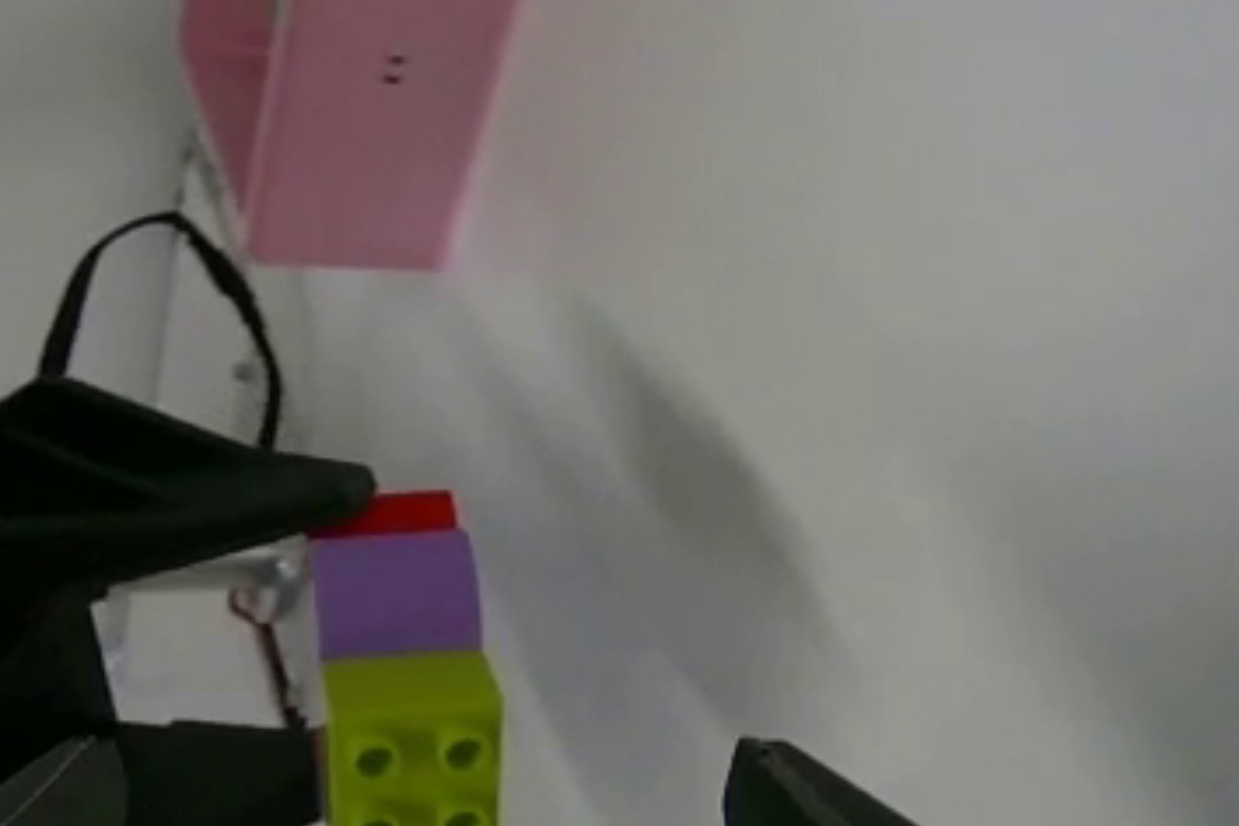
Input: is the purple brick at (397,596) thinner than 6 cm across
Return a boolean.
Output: True
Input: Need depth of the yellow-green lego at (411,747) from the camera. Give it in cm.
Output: 24.7 cm
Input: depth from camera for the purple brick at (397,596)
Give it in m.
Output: 0.262 m
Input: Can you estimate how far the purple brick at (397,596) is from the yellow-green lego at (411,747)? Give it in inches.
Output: 1.2 in
